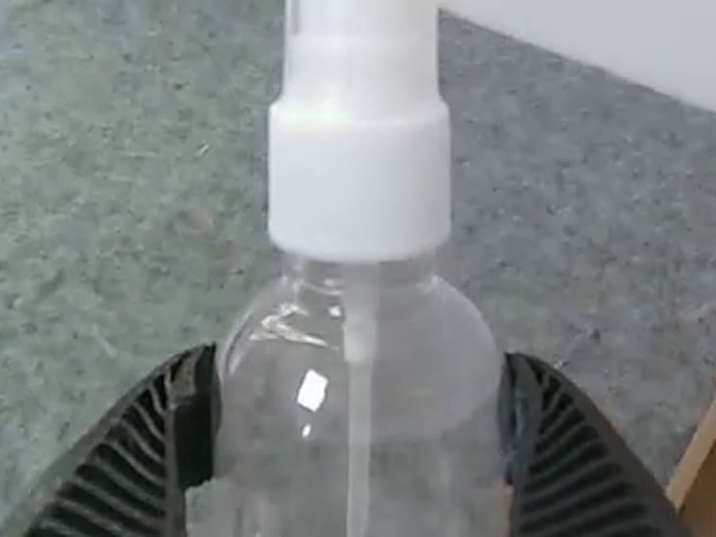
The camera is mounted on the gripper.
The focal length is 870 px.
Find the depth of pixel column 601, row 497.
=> 97 mm.
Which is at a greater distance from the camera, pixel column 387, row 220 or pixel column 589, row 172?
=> Pixel column 589, row 172.
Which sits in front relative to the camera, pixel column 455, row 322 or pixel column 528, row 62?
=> Pixel column 455, row 322.
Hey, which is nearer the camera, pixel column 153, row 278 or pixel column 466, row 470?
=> Pixel column 466, row 470.
